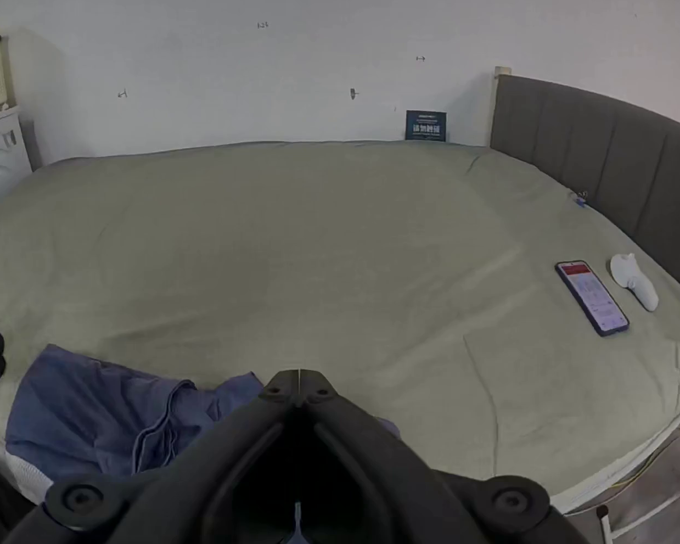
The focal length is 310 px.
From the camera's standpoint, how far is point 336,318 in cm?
38.9

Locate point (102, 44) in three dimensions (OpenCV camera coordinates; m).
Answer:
(-0.981, -0.942, 0.794)

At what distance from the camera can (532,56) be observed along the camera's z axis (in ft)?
3.236

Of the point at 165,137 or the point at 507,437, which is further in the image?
the point at 165,137

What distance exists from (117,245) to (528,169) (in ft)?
3.607

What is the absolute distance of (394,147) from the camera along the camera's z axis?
1.037 metres

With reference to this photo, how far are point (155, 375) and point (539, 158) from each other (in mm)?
1091

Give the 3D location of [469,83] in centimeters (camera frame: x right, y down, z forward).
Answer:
(56.0, -75.1, 106.6)

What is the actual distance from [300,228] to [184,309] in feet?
0.860

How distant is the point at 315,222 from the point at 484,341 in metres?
0.361

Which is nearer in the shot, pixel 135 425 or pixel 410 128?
pixel 135 425

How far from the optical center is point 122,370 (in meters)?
0.269

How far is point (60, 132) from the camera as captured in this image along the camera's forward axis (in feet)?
3.230

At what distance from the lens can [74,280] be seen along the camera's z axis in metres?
0.395

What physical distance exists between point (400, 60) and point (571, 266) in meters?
0.979

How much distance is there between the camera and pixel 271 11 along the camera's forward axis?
2.797 feet

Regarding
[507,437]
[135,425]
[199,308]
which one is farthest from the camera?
[199,308]

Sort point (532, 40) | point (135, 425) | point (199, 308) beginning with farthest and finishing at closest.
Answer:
point (532, 40) > point (199, 308) > point (135, 425)

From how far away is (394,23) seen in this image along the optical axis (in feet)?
3.006

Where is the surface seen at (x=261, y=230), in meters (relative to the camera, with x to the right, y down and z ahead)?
(-0.143, -0.075, 0.552)

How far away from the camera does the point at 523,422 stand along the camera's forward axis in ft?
0.907

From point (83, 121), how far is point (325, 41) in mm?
1157

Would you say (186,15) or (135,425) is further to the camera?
(186,15)
